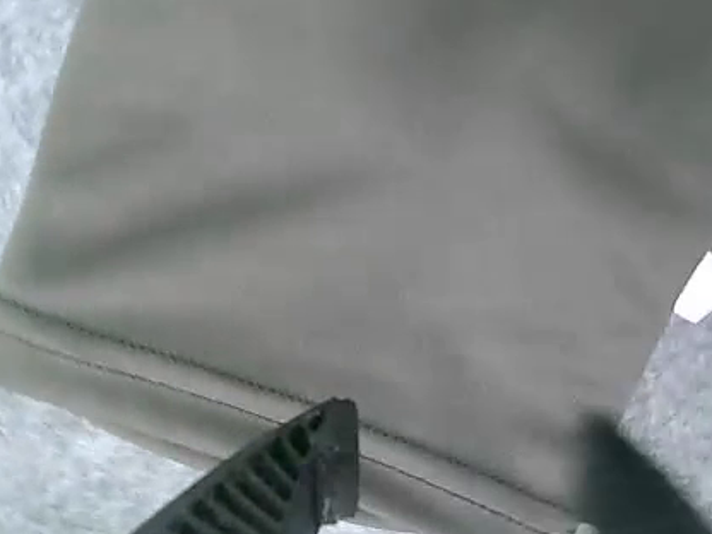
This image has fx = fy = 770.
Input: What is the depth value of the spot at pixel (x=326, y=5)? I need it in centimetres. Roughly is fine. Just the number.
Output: 17
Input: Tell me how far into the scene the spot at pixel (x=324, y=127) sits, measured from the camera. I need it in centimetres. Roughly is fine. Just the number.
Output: 18
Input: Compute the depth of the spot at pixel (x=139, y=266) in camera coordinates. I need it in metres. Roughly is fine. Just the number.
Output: 0.20
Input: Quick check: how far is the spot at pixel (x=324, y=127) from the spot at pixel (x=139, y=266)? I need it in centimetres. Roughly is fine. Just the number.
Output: 6
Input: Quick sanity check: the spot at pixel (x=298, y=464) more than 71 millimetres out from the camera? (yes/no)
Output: Yes
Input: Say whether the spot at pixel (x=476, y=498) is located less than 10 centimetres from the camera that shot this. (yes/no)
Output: No
